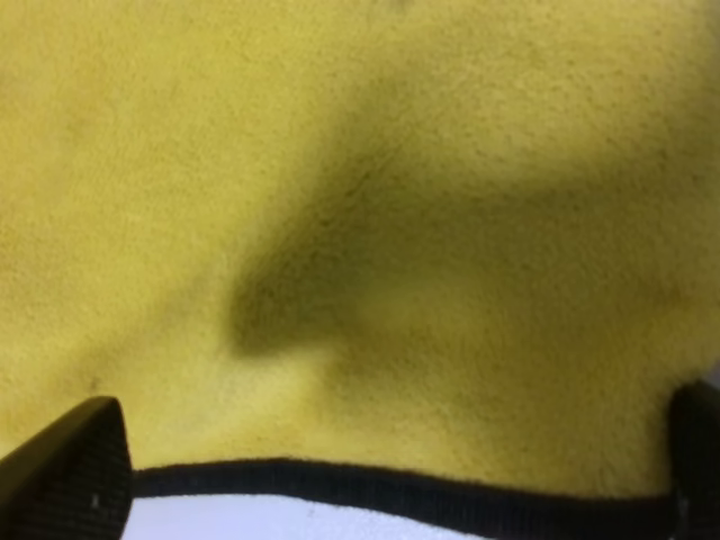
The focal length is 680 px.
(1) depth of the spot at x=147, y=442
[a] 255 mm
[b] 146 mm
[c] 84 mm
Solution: b
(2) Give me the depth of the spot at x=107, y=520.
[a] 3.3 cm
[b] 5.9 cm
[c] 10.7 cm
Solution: c
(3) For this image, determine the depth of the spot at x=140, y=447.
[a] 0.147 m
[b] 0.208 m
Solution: a
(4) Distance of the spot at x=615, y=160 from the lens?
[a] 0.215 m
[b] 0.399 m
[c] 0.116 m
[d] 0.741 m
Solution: c
